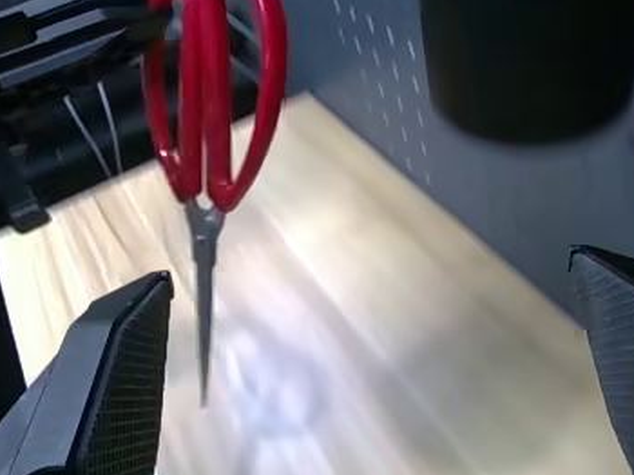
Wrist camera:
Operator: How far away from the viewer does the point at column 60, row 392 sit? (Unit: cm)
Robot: 9.2 cm
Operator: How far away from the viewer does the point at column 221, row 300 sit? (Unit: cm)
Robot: 45.3 cm
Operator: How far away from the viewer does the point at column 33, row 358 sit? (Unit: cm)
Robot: 44.2 cm
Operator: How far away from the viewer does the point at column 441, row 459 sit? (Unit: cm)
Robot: 34.7 cm
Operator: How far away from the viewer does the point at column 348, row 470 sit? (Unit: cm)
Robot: 35.0 cm
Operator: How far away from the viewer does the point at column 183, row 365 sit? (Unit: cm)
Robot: 41.9 cm
